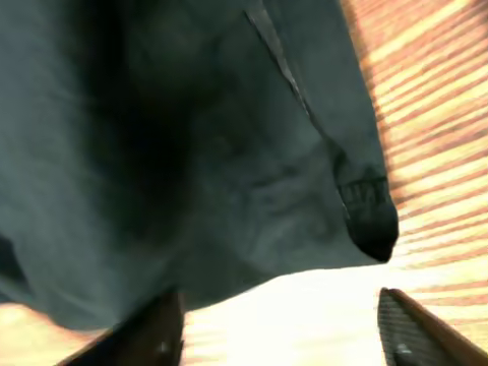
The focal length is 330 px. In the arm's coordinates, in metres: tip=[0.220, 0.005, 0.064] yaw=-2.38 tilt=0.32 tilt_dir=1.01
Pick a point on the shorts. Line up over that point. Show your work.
Shorts: pixel (367, 229)
Going straight down, the gripper lands at: (339, 180)
Gap right in the image: about 0.016 m
Gap up in the image: about -0.025 m
Image right, in the arm's axes = (cos(yaw), sin(yaw)) = (cos(-2.38), sin(-2.38)) = (-0.724, -0.690)
Image up, in the arm's axes = (-sin(yaw), cos(yaw)) = (0.690, -0.724)
Move = gap right * image right + gap up * image up = 0.016 * (-0.724, -0.690) + (-0.025) * (0.690, -0.724) = (-0.029, 0.007) m
Goal = tip + move = (0.220, 0.005) + (-0.029, 0.007) = (0.191, 0.012) m
Length of the move = sqrt((-0.029)^2 + 0.007^2) = 0.030 m
Lined up before the move (within 0.02 m)? 0.030 >= 0.02, so no
